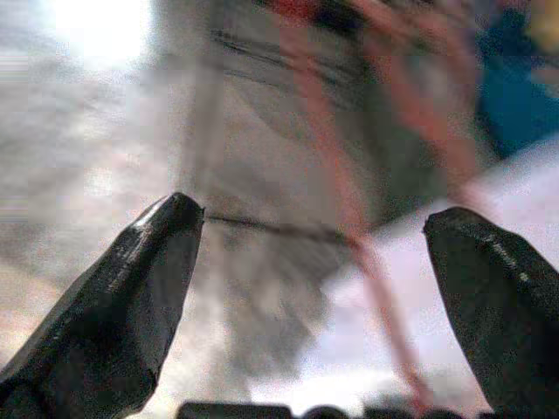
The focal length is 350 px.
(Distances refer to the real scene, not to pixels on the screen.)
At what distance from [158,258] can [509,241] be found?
72 millimetres

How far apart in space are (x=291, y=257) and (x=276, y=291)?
97 millimetres

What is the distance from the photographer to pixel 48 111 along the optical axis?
0.945 metres

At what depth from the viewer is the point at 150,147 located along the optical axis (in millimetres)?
968

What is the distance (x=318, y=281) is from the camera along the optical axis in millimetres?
890

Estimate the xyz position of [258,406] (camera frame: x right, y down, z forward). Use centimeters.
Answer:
(-0.3, 3.1, 5.5)

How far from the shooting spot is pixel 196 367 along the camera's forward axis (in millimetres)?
714

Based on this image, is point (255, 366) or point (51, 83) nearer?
point (255, 366)

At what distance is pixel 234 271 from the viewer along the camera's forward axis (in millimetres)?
847

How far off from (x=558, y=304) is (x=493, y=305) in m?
0.014

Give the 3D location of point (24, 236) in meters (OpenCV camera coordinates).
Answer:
(-0.568, 0.068, 0.792)

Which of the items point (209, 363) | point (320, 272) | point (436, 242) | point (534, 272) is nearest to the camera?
point (534, 272)

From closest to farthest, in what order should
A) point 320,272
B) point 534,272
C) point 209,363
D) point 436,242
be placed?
point 534,272 → point 436,242 → point 209,363 → point 320,272

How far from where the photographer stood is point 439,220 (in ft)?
0.309

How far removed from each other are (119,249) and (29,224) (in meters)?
0.909

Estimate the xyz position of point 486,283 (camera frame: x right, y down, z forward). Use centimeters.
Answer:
(4.5, 1.7, 7.5)

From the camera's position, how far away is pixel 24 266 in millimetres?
764

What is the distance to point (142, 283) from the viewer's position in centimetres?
6.6

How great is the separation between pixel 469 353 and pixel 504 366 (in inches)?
0.51

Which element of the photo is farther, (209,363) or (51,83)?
(51,83)

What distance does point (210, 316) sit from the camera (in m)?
0.781

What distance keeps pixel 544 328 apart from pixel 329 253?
0.888 meters
